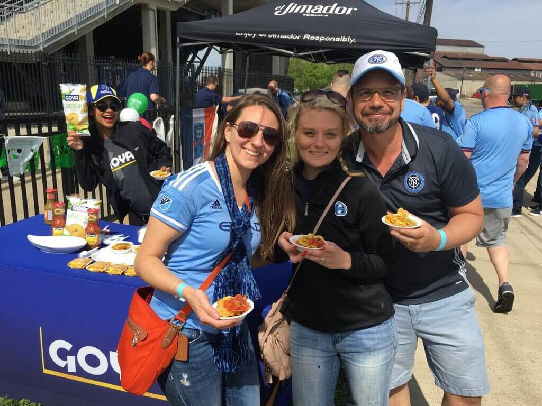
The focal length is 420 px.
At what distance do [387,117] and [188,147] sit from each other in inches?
226

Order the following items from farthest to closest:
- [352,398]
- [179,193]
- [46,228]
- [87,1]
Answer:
[87,1] > [46,228] > [352,398] > [179,193]

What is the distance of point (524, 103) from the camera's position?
8.45m

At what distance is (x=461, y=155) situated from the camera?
6.49ft

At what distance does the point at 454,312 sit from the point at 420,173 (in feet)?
2.34

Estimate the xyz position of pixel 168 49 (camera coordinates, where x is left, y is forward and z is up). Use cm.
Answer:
(662, 2720, 986)

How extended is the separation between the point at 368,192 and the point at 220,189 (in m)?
0.63

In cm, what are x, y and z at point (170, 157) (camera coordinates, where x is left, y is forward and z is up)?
(96, 404, 43)

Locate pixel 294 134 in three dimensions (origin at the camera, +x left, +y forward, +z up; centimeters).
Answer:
(-11, 199, 33)

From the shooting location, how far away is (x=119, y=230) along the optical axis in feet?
10.6

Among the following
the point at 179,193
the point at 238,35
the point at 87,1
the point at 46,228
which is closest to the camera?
the point at 179,193

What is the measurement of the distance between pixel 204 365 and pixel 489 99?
4251mm

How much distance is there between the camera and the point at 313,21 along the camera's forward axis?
20.2 ft

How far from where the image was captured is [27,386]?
277 cm

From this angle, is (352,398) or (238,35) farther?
(238,35)

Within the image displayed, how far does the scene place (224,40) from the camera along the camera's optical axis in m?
6.58

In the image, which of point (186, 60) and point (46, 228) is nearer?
point (46, 228)

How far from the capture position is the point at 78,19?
18.3m

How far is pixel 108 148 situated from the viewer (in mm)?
3635

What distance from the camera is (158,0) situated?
21609 mm

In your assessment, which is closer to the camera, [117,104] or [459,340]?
[459,340]

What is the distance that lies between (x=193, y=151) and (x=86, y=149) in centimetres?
398

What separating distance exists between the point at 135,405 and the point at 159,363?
3.66 feet
